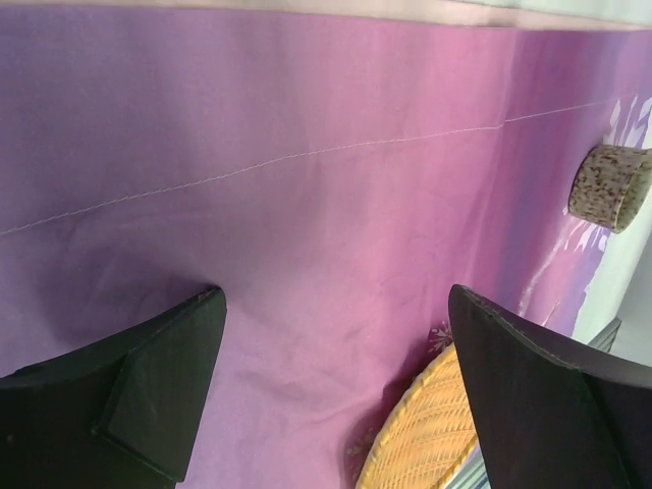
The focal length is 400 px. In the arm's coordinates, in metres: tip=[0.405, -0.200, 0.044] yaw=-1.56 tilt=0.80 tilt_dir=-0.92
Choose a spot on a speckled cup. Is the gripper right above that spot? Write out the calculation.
Speckled cup: at (612, 182)
Where the gripper would land: (303, 276)
Error right in the picture ≈ 0.260 m
Error up in the picture ≈ -0.003 m
Picture right, in the arm's axes = (cos(yaw), sin(yaw)) = (cos(-1.56), sin(-1.56)) = (0.011, -1.000)
Picture up, in the arm's axes = (-sin(yaw), cos(yaw)) = (1.000, 0.011)
Move = error right · picture right + error up · picture up = 0.260 · (0.011, -1.000) + (-0.003) · (1.000, 0.011) = (0.000, -0.260) m
New position = tip + move = (0.405, -0.200) + (0.000, -0.260) = (0.405, -0.460) m
Distance to move = √(0.000² + (-0.260)²) = 0.260 m
Lined up (within 0.02 m)? 0.260 ≥ 0.02, so no
